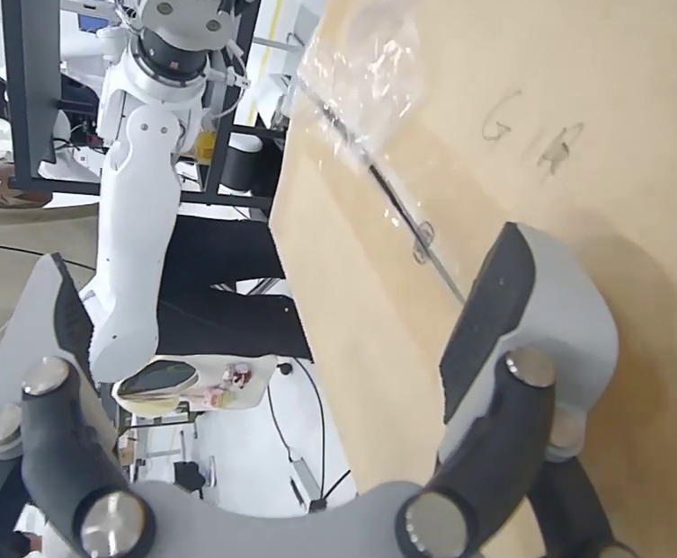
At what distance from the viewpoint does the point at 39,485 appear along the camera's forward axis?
6.5 cm

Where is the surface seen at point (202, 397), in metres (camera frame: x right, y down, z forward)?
(-0.425, 0.375, 1.379)

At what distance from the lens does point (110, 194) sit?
1.434ft

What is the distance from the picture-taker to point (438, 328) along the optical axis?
0.536 ft

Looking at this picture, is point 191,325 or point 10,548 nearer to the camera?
point 10,548

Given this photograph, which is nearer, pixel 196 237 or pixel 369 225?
pixel 369 225

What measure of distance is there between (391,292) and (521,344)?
105 millimetres

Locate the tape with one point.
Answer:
(364,31)

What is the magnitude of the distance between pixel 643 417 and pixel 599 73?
0.080 m

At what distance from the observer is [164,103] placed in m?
0.379

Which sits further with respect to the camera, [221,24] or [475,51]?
[221,24]

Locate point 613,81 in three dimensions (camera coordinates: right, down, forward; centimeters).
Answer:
(6.6, -4.6, 10.0)

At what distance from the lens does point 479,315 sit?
97mm

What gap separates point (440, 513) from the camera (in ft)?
0.199

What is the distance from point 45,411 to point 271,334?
42.93 inches

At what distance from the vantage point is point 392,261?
18.9 centimetres

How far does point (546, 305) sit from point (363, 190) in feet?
0.436

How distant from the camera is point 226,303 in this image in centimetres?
110.3
